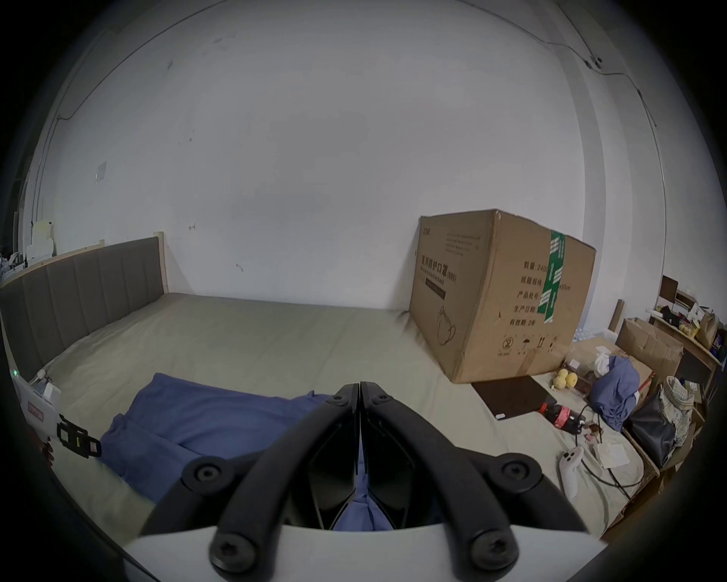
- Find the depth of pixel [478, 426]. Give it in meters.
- 0.403 m
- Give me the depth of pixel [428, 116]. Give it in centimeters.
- 85.0 cm
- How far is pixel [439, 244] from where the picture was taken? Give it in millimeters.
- 788 mm
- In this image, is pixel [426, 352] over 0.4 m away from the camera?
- yep
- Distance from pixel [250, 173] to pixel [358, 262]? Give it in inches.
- 28.9 in
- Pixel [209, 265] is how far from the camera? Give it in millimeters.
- 1014 mm
